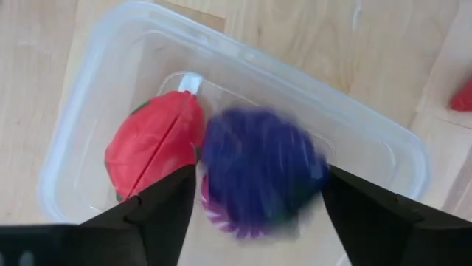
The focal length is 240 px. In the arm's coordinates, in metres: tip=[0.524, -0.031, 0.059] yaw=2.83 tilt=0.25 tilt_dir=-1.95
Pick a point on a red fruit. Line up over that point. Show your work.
Red fruit: at (159, 134)
Going straight down, the gripper lands at: (259, 177)
Offset right in the picture ≈ -0.049 m
Offset up in the picture ≈ 0.020 m
Picture right, in the arm's axes = (cos(yaw), sin(yaw)) = (cos(2.83), sin(2.83)) = (-0.952, 0.307)
Picture up, in the arm's axes = (-sin(yaw), cos(yaw)) = (-0.307, -0.952)
Move = offset right · picture right + offset up · picture up = -0.049 · (-0.952, 0.307) + 0.020 · (-0.307, -0.952) = (0.041, -0.034) m
New position = tip + move = (0.524, -0.031) + (0.041, -0.034) = (0.565, -0.065) m
Length of the move = √(0.041² + (-0.034)²) = 0.053 m
Lined up already (within 0.02 m)? 0.053 ≥ 0.02, so no
